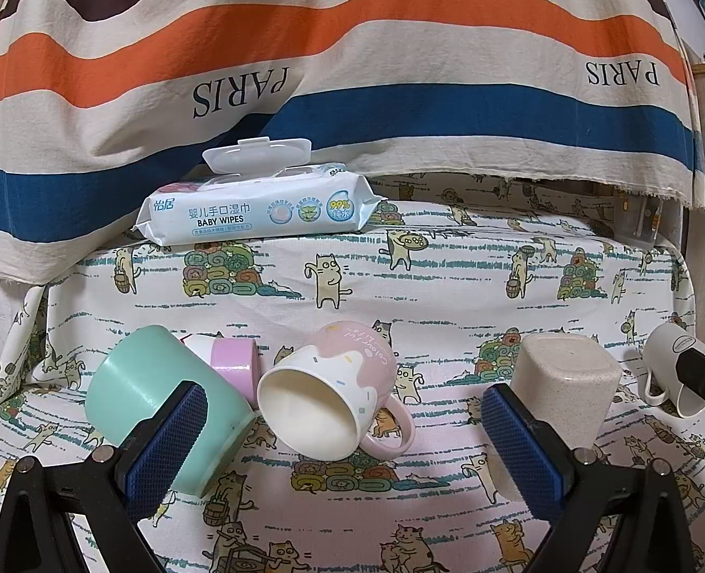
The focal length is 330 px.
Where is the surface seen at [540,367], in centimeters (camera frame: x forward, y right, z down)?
(16.0, 10.8, 4.6)

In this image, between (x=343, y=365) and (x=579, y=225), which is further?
(x=579, y=225)

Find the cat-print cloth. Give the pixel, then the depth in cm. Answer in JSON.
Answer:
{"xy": [397, 546], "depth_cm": 14.7}

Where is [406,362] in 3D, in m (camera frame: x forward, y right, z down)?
(0.333, 0.057, 0.080)

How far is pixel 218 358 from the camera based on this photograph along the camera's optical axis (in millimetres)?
250

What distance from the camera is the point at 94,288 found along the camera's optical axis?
26.2 cm

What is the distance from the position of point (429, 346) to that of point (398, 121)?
249 mm

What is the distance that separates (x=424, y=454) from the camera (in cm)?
22.8

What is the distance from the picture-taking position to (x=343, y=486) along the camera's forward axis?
197mm

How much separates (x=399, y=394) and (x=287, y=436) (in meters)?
0.124

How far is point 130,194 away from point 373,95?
266mm

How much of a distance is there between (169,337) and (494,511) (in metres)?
0.249

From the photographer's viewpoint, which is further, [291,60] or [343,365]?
[291,60]

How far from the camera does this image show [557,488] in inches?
2.21

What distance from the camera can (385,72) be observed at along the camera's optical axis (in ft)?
0.958

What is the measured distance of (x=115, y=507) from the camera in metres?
0.044

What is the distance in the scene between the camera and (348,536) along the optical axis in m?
0.155

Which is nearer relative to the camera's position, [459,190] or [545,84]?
[545,84]
